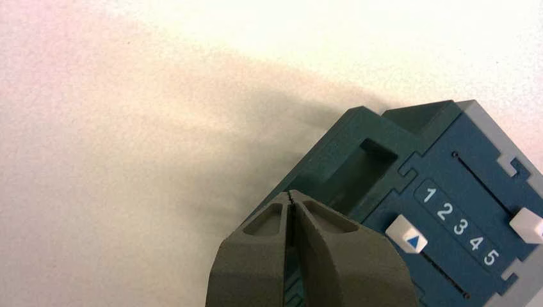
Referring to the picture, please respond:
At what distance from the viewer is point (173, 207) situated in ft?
0.772

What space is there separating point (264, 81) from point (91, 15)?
5.83 inches

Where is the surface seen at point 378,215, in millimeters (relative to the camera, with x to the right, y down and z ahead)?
(62, 35, 159)

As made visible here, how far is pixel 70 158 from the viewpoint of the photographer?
22.4 cm

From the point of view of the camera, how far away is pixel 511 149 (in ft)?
0.556

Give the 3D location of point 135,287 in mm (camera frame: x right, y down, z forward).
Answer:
(-116, 114, 236)

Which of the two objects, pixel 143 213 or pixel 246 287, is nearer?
pixel 246 287

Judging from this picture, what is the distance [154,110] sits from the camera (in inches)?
9.02

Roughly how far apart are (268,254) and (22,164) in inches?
9.72

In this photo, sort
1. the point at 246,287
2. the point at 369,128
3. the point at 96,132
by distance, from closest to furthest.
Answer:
1. the point at 246,287
2. the point at 369,128
3. the point at 96,132

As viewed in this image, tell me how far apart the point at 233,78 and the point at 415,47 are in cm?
16.7

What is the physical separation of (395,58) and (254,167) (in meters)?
0.160

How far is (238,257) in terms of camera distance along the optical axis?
0.243 feet

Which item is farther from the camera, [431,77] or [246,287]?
[431,77]

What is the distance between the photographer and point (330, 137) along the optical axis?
0.158m

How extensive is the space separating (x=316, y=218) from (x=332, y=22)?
199mm

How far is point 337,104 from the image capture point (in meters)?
0.245

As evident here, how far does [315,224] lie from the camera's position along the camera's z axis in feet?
0.311

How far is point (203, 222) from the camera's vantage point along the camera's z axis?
0.782ft

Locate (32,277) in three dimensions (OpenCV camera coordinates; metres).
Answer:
(-0.196, 0.101, 0.226)

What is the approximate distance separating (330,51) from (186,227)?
0.646 feet

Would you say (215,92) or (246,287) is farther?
(215,92)

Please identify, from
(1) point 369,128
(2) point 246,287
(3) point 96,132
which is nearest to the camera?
(2) point 246,287
